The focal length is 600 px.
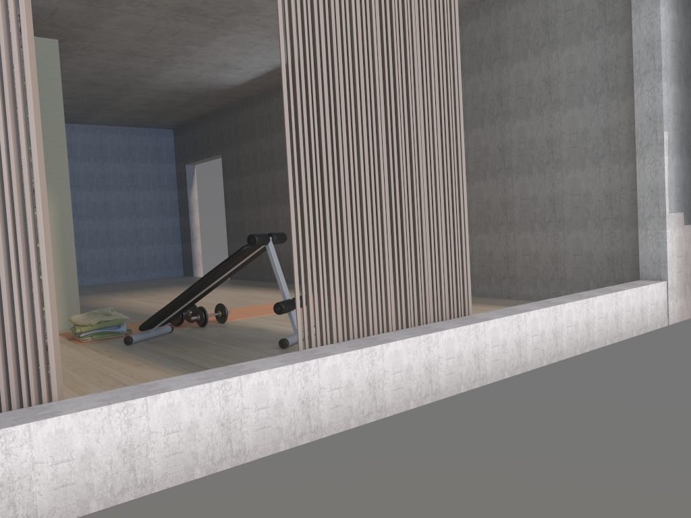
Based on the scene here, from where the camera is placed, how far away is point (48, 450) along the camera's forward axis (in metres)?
1.72

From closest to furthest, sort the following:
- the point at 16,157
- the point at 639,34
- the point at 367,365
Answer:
the point at 16,157 < the point at 367,365 < the point at 639,34

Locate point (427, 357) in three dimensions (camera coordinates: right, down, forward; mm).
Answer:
(366, 438, 2672)

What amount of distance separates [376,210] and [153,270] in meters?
9.07

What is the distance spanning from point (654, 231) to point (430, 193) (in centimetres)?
211

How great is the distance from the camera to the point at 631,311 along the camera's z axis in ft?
12.5

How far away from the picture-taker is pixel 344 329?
2648 mm

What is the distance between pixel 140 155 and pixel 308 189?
30.3 ft

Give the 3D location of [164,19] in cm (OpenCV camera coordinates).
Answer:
(-167, -221, 552)

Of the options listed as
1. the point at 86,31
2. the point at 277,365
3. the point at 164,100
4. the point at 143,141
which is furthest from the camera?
the point at 143,141

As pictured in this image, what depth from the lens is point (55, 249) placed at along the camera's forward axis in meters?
5.17

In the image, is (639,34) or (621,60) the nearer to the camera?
(639,34)

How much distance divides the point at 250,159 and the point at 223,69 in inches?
76.7

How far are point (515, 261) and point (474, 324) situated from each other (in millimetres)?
2783

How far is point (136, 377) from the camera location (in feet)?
10.8

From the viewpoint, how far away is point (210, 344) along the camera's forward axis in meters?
4.13

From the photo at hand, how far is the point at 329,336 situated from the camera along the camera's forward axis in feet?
8.50

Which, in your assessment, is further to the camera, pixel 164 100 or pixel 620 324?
pixel 164 100

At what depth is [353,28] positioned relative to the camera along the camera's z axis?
2.66 meters

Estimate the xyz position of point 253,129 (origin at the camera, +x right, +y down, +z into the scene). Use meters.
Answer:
(-1.38, -1.94, 8.95)

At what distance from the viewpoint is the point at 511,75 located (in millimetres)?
5344

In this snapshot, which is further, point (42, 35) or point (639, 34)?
point (42, 35)

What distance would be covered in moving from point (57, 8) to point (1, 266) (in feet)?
13.8
